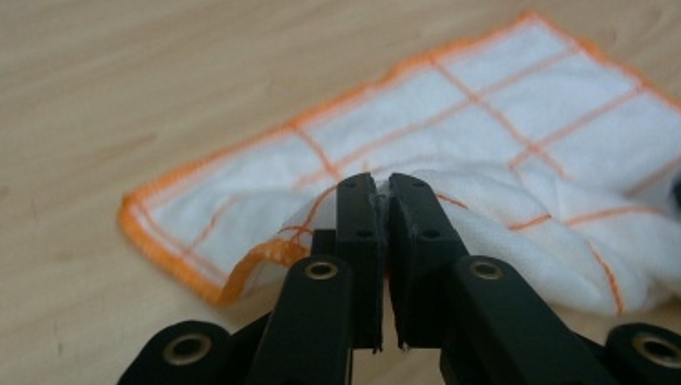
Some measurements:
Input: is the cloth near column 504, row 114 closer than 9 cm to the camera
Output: no
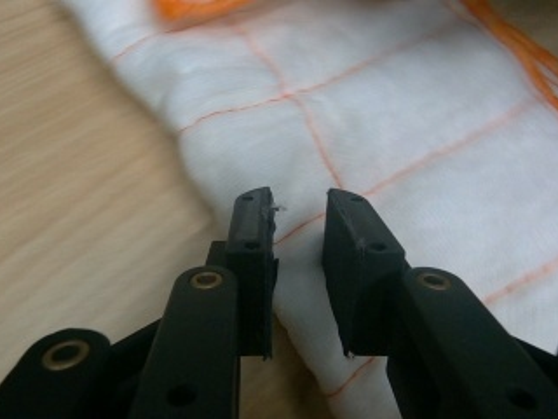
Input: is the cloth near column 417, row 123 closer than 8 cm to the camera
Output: no
